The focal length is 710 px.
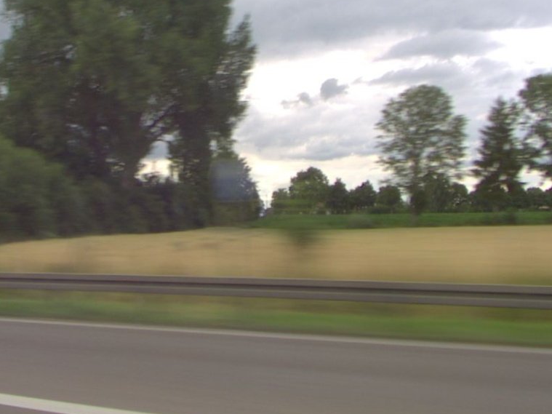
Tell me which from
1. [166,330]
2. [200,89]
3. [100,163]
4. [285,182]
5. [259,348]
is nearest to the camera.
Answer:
[259,348]

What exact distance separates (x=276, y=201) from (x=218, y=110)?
53.8m

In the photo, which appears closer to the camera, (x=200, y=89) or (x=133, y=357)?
(x=133, y=357)

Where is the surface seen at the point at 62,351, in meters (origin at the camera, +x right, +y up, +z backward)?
(-2.72, -1.79, -8.82)

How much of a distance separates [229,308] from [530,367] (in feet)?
22.8

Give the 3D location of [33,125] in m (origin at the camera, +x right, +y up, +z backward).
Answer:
(-20.69, 6.81, -58.80)

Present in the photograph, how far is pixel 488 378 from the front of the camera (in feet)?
26.1

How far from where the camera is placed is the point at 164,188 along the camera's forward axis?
69628 millimetres

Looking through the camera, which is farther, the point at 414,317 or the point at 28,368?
the point at 414,317

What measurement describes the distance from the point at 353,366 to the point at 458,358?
1.47 metres

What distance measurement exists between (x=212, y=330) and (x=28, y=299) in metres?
5.05

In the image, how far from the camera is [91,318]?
12139 millimetres

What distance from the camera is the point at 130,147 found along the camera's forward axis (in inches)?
2370

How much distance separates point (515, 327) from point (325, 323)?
9.28ft

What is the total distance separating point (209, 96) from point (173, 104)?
403 cm

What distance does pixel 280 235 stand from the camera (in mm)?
16245

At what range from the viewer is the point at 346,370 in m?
8.22

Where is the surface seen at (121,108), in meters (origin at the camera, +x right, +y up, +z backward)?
(-13.69, 8.47, -62.49)

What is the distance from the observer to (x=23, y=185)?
37739 mm

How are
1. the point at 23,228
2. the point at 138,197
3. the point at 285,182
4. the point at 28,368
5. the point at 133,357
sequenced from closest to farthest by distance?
the point at 28,368 < the point at 133,357 < the point at 285,182 < the point at 23,228 < the point at 138,197

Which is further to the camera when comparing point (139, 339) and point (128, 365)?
point (139, 339)

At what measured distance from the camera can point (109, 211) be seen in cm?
5413

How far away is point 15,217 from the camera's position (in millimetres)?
34376
